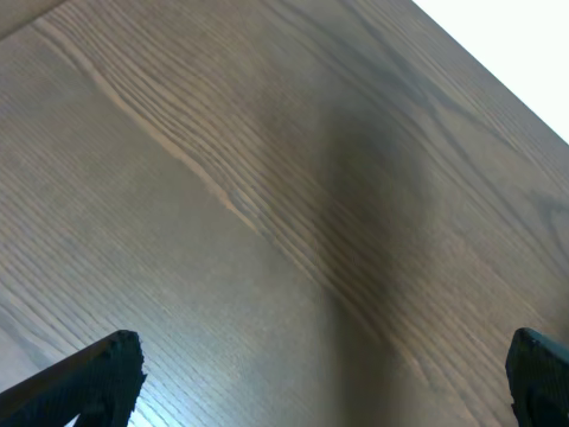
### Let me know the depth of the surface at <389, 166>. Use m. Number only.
0.409

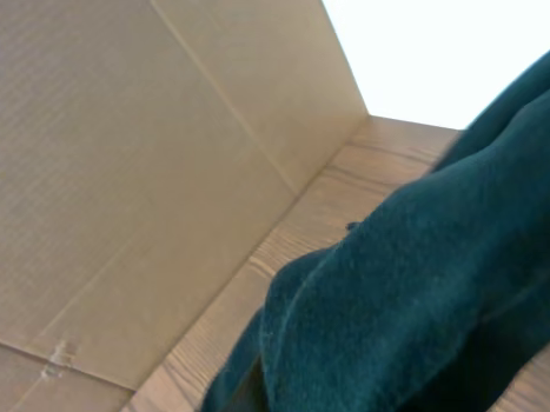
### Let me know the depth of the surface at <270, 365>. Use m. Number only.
0.071

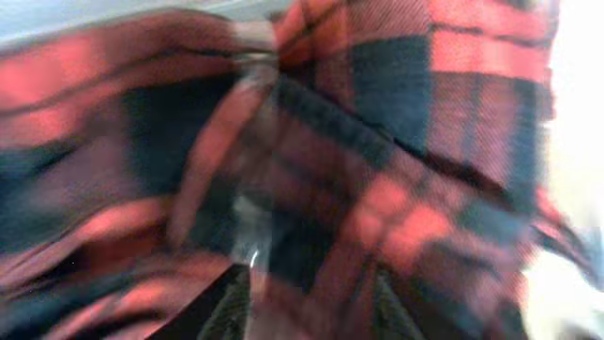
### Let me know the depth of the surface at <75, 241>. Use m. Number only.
0.100

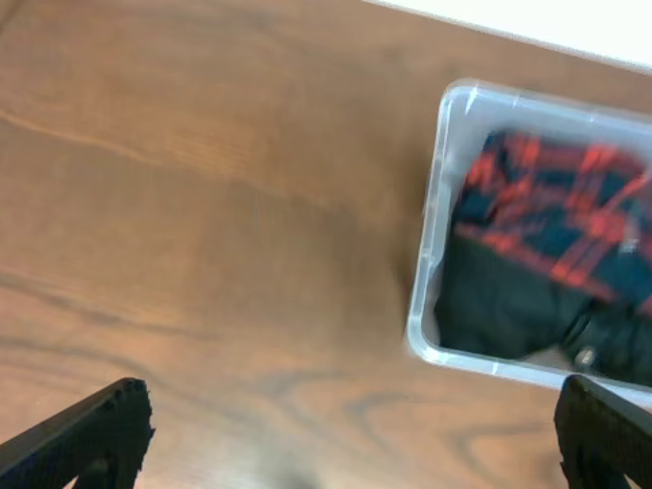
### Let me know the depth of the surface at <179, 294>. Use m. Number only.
0.503

